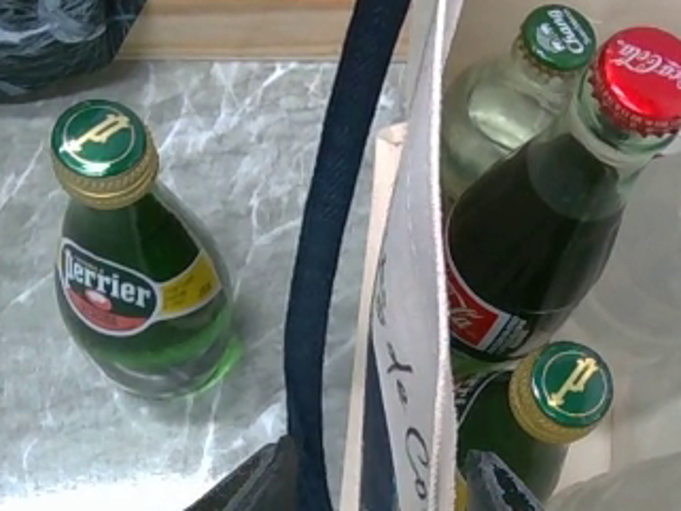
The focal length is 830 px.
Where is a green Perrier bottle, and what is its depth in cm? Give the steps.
Pixel: (136, 268)
Edge pixels: (57, 287), (192, 220)
Apparent size = sqrt((192 - 57)^2 + (287 - 220)^2) = 151 px
True size ≈ 5.4 cm
Depth = focal length * true size / apparent size = 830 * 5.4 / 151 = 29.7 cm
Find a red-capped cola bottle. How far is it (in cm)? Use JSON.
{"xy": [650, 79], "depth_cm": 19.4}
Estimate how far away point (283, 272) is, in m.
0.42
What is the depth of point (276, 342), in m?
0.41
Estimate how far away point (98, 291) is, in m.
0.28
